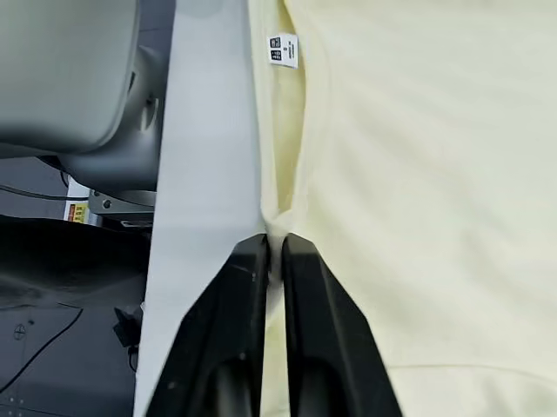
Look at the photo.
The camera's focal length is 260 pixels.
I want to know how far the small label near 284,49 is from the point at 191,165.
8.5 cm
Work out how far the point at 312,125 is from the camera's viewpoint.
14.7 cm
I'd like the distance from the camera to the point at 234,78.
16.8 cm
